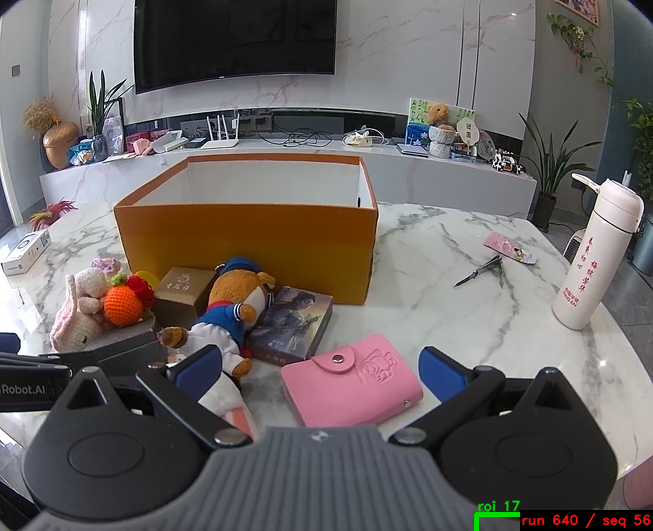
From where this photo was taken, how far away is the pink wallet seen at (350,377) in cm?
22.0 cm
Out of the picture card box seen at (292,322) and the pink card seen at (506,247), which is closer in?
the picture card box
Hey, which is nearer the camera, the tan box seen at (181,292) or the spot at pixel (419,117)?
the tan box seen at (181,292)
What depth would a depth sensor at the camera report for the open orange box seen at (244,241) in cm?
29.9 cm
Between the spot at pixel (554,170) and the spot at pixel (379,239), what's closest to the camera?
the spot at pixel (379,239)
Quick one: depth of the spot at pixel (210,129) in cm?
154.8 cm
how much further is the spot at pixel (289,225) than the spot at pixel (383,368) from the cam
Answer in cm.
6.1 cm
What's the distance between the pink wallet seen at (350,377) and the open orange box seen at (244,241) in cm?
16.8 cm
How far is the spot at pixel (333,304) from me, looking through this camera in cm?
32.3 cm
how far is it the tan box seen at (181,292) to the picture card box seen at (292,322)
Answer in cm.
11.3 cm
